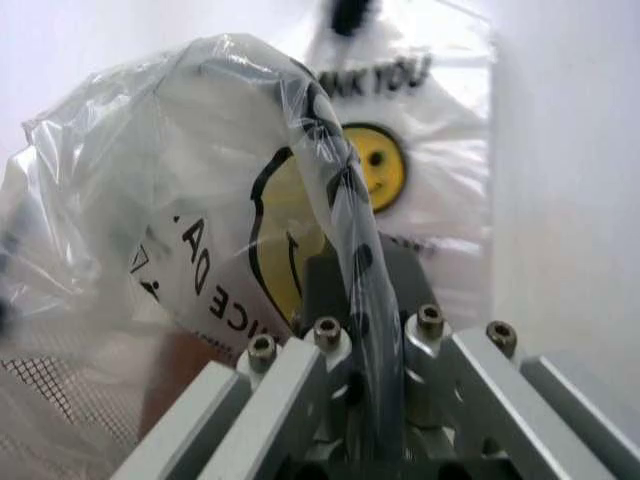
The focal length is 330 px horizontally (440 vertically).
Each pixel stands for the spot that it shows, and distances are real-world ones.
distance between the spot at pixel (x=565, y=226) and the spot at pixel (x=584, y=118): 3.8 inches
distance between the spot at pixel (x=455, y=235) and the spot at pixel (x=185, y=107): 13.9 inches
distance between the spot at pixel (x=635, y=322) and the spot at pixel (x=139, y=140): 22.4 inches
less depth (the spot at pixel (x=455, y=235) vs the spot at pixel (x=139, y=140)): the spot at pixel (x=139, y=140)
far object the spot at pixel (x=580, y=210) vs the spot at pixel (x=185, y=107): the spot at pixel (x=580, y=210)
